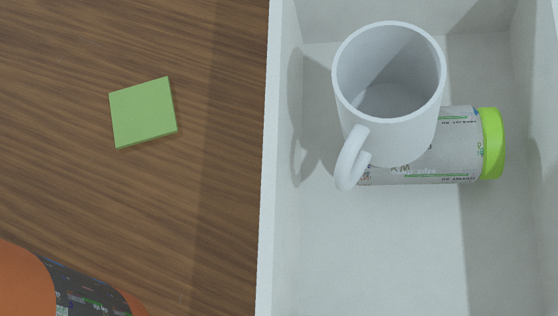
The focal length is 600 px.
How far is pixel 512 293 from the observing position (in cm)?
44.1

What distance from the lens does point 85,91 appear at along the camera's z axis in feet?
1.889

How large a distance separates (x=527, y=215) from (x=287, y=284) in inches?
7.77

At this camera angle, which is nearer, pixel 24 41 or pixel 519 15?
pixel 519 15

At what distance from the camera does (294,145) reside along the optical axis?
0.470 m

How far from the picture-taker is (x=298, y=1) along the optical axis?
19.43 inches

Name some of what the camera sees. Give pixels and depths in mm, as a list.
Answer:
- tile (143, 112): 551 mm
- mug (385, 89): 447 mm

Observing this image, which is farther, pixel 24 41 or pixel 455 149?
pixel 24 41

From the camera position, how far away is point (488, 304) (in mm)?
441

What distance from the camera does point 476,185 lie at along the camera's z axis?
18.73 inches

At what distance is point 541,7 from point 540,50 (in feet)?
0.097

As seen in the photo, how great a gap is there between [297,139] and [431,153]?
111 millimetres

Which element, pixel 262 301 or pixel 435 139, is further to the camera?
pixel 435 139

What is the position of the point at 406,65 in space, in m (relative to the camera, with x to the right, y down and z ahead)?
(0.089, -0.064, 0.414)

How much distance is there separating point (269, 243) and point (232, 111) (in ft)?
0.668

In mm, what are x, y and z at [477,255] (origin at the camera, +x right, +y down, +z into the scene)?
(152, 75, 455)

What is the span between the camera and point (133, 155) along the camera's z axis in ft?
1.774

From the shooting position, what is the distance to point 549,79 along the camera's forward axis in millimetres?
404
